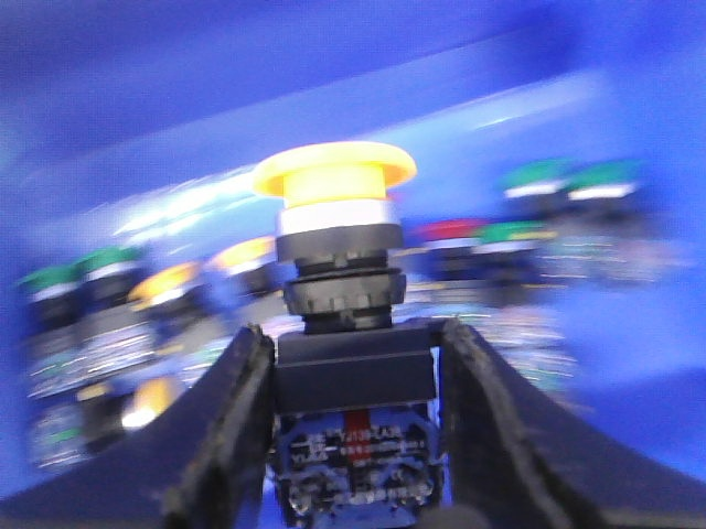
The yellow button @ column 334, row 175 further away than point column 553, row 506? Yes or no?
yes

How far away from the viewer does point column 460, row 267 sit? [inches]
13.1 in

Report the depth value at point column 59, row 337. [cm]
32.5 cm

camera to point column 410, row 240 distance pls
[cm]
35.4 cm

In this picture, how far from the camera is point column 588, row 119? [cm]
37.5 cm

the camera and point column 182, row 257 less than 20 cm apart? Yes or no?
no

